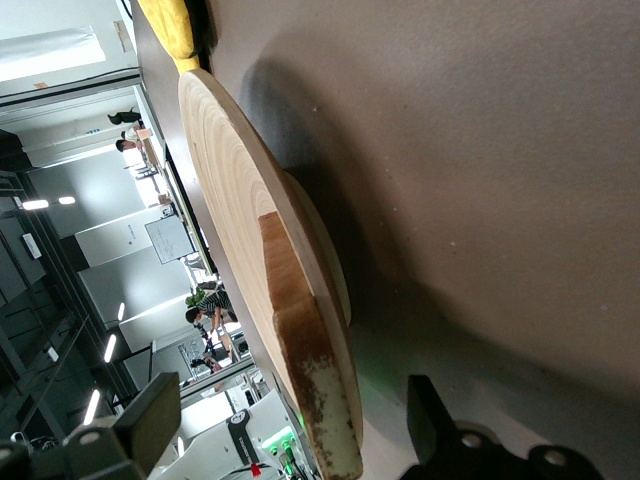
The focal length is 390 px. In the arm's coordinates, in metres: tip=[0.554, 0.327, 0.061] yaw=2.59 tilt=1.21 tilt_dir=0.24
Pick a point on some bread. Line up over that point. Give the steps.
Bread: at (306, 380)
Where the gripper would land: (414, 319)
Offset right in the image: about 0.008 m (measured in the arm's xy plane; from this camera angle, the point appears left of the landing spot)
Offset up in the image: about 0.018 m (measured in the arm's xy plane; from this camera angle, the point appears below the landing spot)
Image right, in the arm's axes = (cos(yaw), sin(yaw)) = (cos(2.59), sin(2.59)) = (-0.852, 0.524)
Image up, in the arm's axes = (-sin(yaw), cos(yaw)) = (-0.524, -0.852)
Move = offset right * image right + offset up * image up = 0.008 * (-0.852, 0.524) + 0.018 * (-0.524, -0.852) = (-0.016, -0.011) m
Target = tip + move = (0.554, 0.327) + (-0.016, -0.011) = (0.538, 0.316) m
Length of the move = sqrt((-0.016)^2 + (-0.011)^2) = 0.019 m
Already lined up (within 0.02 m)? 0.019 < 0.02, so yes
